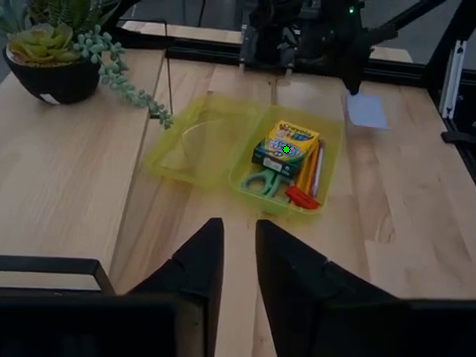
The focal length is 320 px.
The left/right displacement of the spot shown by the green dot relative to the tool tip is 0.100 m right.
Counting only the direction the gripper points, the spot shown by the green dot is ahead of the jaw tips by 0.397 m.
